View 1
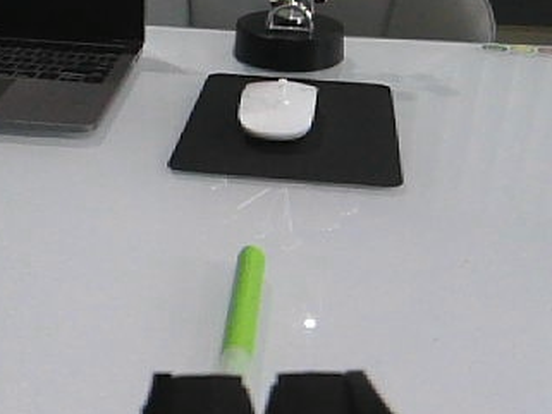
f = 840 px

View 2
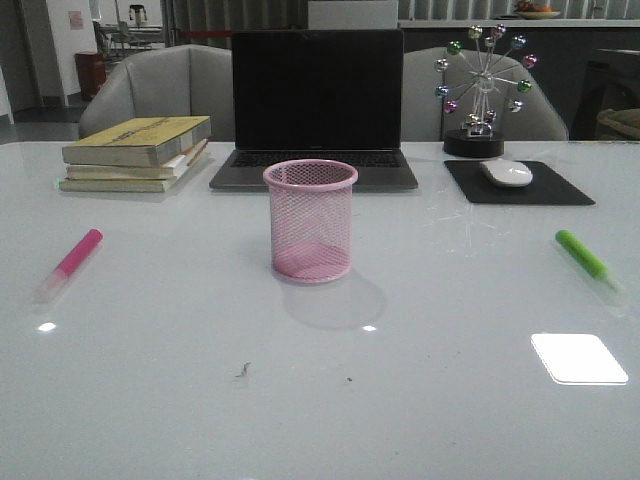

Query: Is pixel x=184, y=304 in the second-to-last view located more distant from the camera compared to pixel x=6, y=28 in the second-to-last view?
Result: no
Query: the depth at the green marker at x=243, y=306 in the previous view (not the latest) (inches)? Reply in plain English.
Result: The depth is 16.6 inches.
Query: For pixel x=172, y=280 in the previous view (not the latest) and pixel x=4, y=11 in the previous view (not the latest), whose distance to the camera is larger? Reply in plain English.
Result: pixel x=4, y=11 in the previous view (not the latest)
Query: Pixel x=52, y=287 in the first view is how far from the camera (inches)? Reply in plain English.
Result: Somewhere near 17.5 inches.
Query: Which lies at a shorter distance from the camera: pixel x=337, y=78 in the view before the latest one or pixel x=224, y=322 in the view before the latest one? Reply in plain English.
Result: Pixel x=224, y=322 in the view before the latest one is closer.
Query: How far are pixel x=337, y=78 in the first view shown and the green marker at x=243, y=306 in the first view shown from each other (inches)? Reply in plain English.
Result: I'd say 15.6 inches.
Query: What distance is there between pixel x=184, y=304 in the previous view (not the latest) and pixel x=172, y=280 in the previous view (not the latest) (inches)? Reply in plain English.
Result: Around 0.9 inches, point to point.
